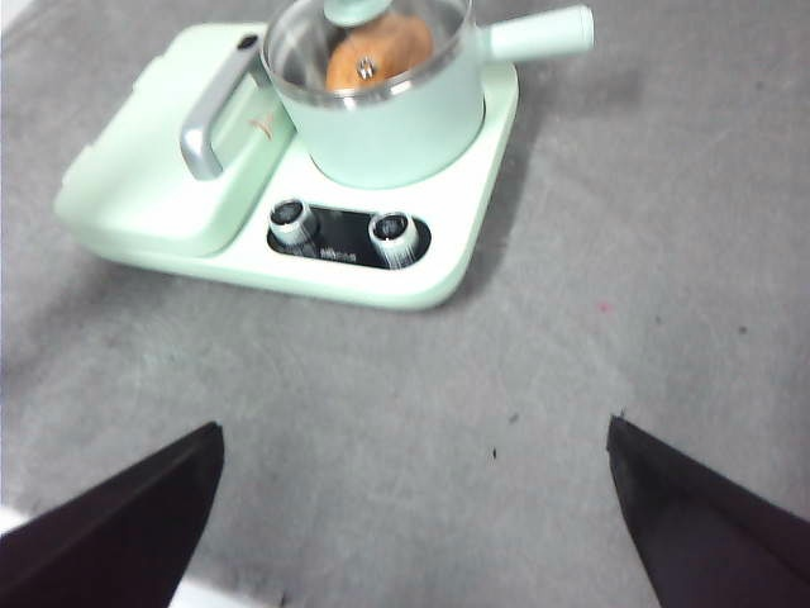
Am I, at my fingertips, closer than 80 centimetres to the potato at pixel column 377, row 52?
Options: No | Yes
Yes

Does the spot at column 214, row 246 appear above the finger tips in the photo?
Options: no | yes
yes

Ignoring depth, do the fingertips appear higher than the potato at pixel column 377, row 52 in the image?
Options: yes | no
no

